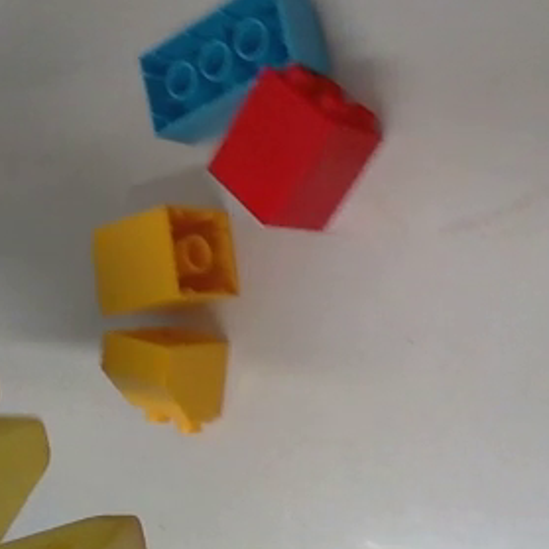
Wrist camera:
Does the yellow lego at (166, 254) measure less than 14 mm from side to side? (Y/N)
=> N
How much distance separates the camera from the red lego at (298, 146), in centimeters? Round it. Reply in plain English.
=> The distance between the lens and the red lego at (298, 146) is 23 cm.
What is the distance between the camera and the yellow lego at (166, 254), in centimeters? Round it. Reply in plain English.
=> Relative to the camera, the yellow lego at (166, 254) sits at a depth of 26 cm.
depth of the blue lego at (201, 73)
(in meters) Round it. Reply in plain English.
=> In this image, the depth of the blue lego at (201, 73) is roughly 0.26 m.
